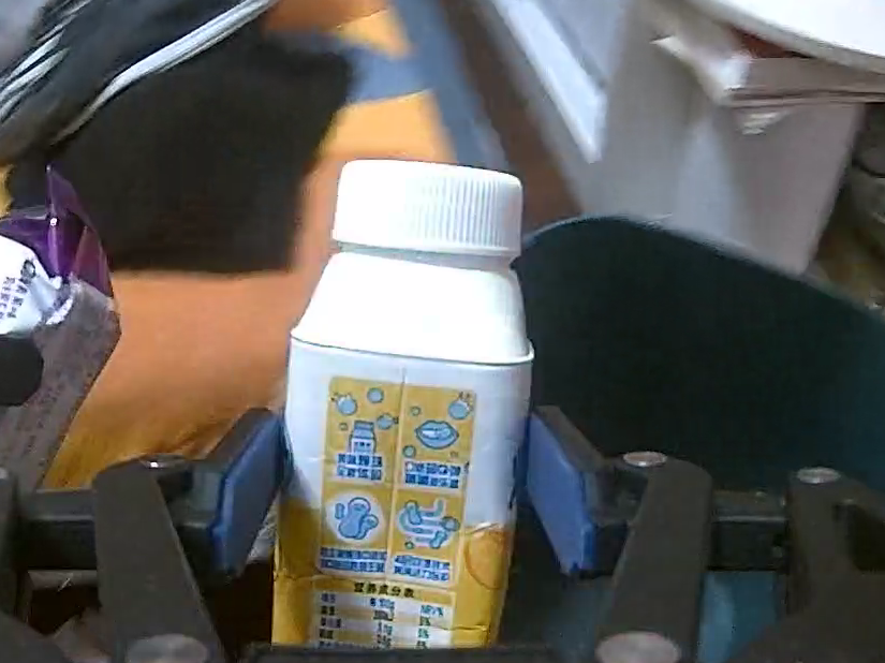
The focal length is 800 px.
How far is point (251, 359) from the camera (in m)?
0.432
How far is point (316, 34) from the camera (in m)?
0.619
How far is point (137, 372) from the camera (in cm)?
42.8
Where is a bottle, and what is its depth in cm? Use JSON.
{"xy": [408, 401], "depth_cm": 12.1}
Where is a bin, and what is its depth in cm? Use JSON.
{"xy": [746, 367], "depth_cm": 40.2}
